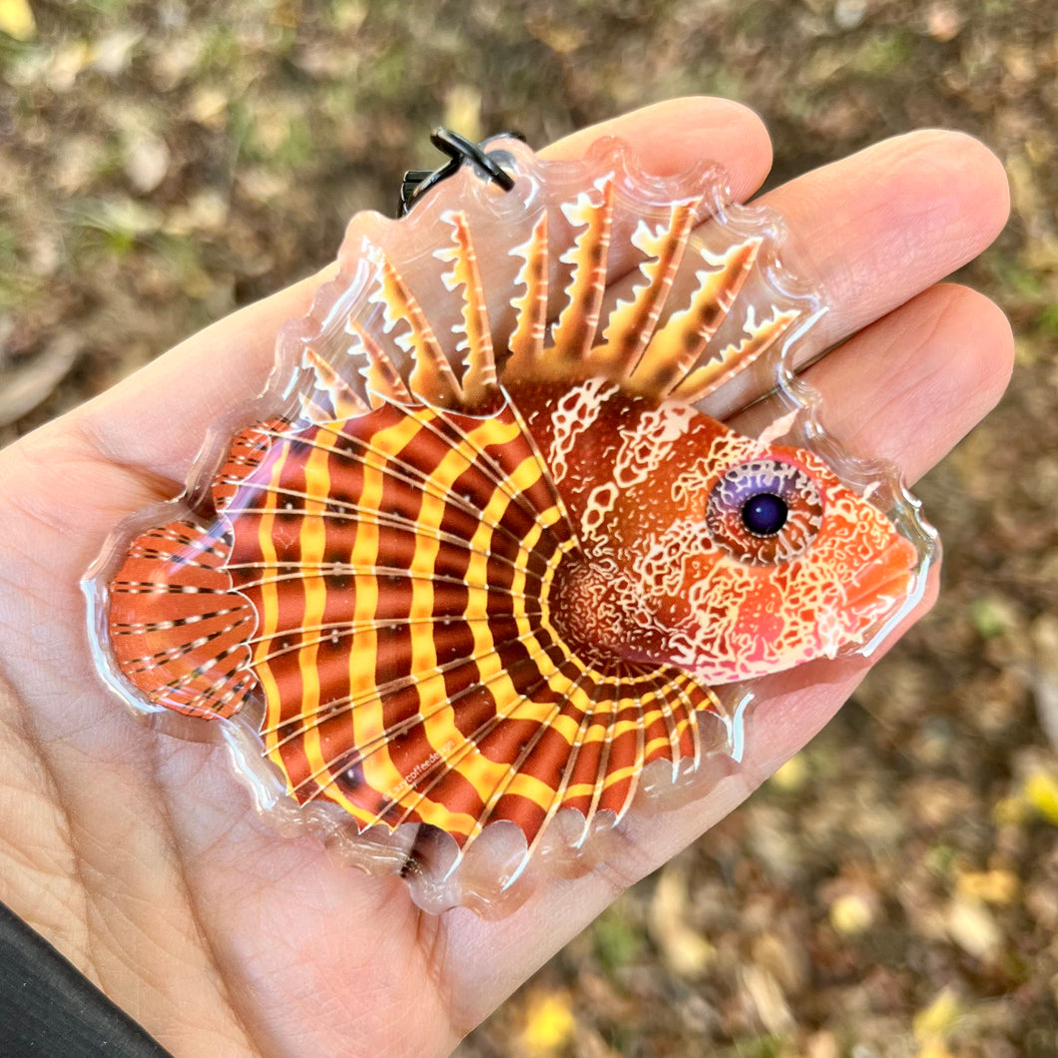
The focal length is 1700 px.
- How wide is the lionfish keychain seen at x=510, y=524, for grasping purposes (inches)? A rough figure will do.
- 3 inches
